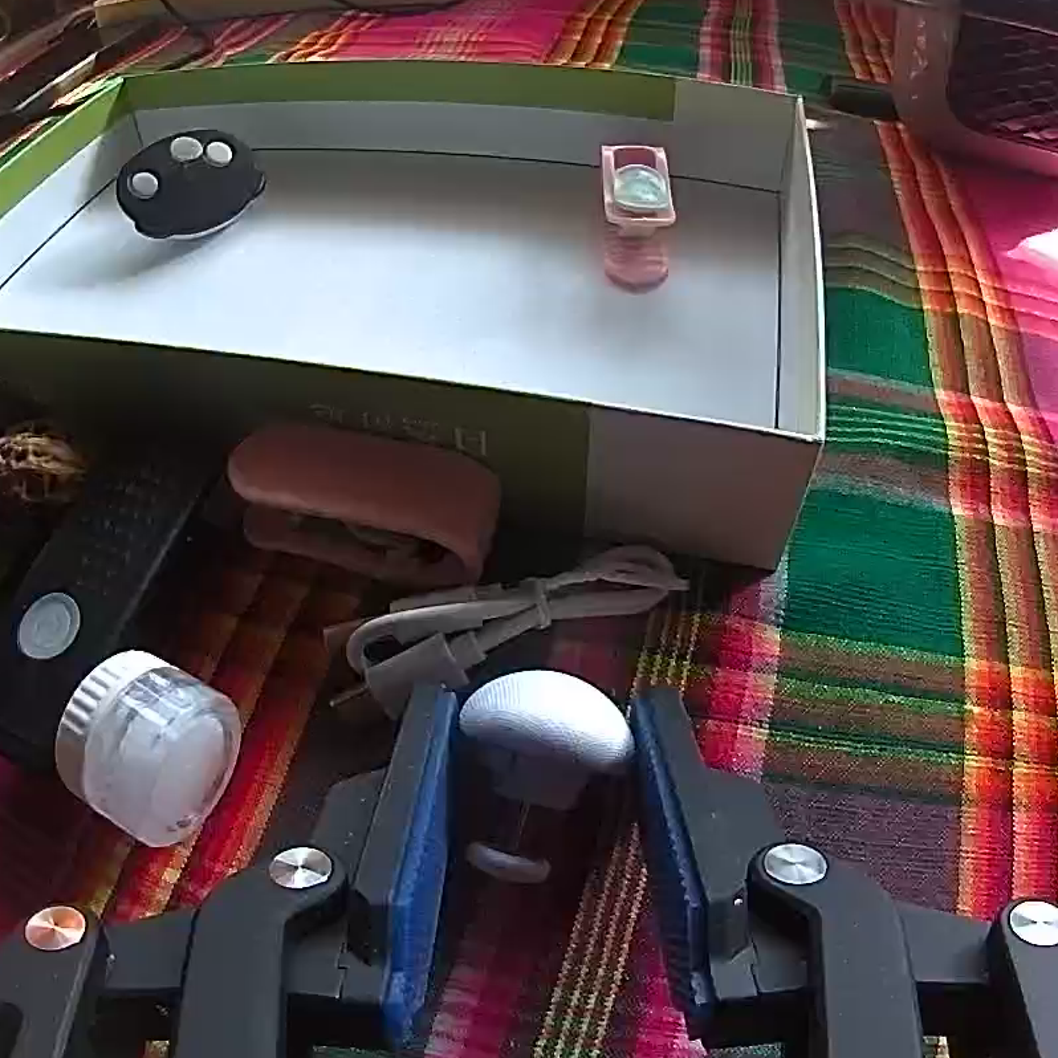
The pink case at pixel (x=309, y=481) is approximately 25 millimeters in width.
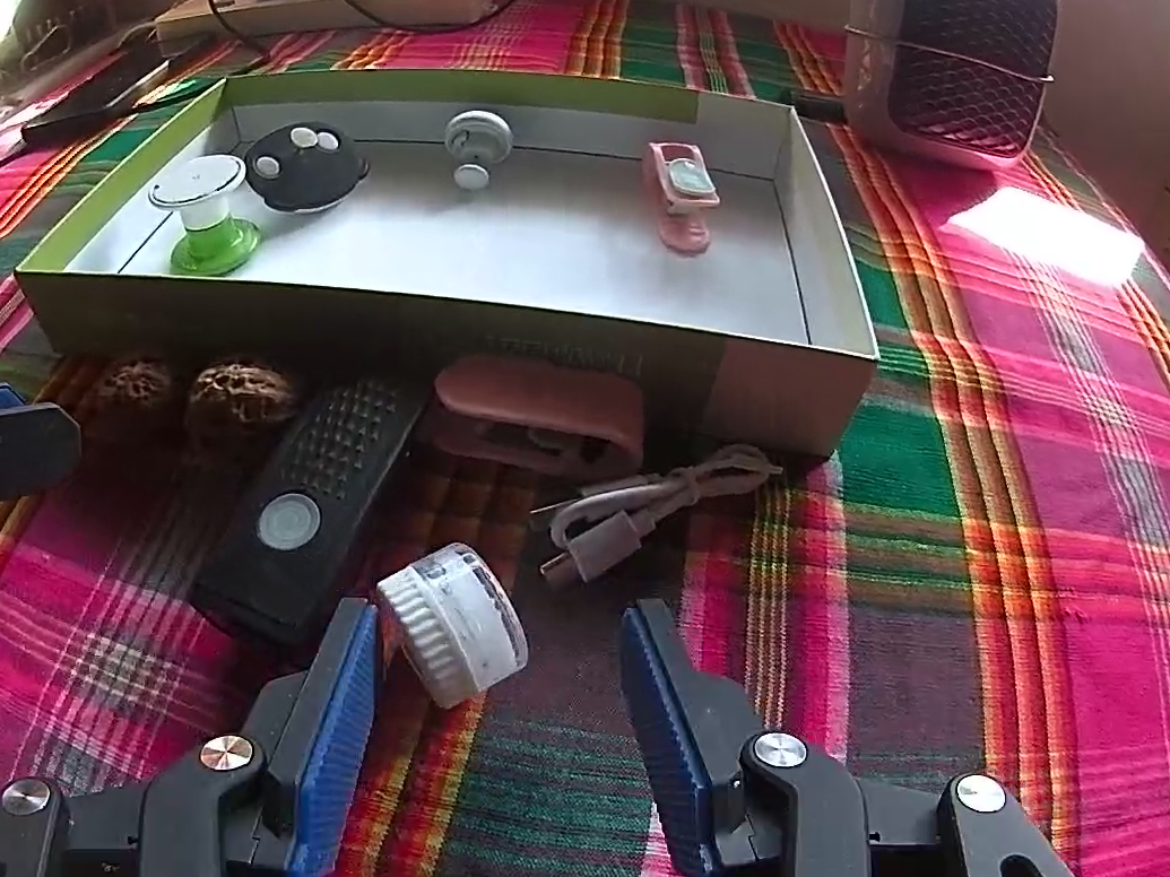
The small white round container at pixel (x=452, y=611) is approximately 20 millimeters in width.
